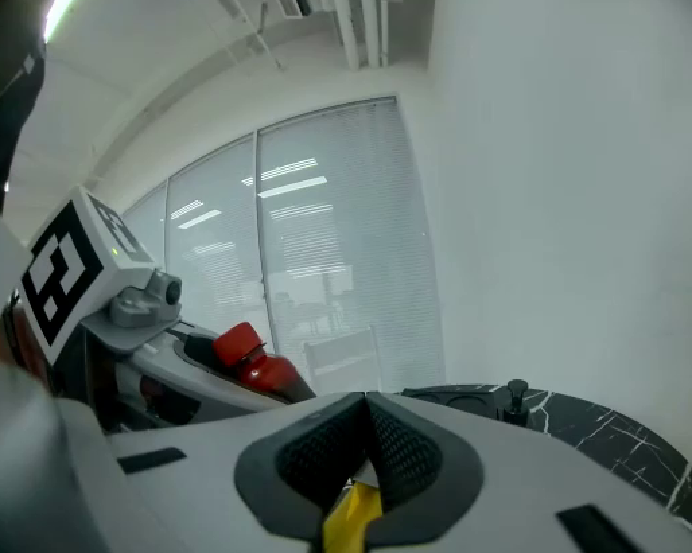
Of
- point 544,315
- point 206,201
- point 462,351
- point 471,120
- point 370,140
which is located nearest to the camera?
point 544,315

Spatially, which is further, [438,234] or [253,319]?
[253,319]

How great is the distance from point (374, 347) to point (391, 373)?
37.1 cm

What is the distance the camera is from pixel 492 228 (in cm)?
80.7

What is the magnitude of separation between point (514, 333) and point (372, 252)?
0.86 meters

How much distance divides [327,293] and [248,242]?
0.69 m

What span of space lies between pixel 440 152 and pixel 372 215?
59.5 centimetres

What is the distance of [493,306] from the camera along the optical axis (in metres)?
0.83

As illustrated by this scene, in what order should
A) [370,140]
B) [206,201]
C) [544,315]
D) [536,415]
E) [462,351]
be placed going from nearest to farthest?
1. [536,415]
2. [544,315]
3. [462,351]
4. [370,140]
5. [206,201]

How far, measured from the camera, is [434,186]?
1091 mm

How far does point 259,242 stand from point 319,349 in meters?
0.93

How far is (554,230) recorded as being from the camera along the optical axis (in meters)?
0.43

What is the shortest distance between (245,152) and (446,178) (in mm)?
1491

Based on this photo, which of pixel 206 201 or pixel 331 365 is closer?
pixel 331 365

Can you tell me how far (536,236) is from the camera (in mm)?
529

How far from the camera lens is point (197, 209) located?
1.53 meters

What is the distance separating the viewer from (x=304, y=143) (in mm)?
1331

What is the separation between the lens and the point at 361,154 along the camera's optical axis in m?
1.24

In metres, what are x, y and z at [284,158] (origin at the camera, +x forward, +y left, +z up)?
(1.361, 0.452, 0.856)

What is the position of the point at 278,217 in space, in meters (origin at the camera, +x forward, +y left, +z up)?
(1.352, 0.465, 0.404)

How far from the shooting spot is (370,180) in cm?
121.8

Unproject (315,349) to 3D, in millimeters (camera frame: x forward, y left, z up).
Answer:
(777, 124, -287)
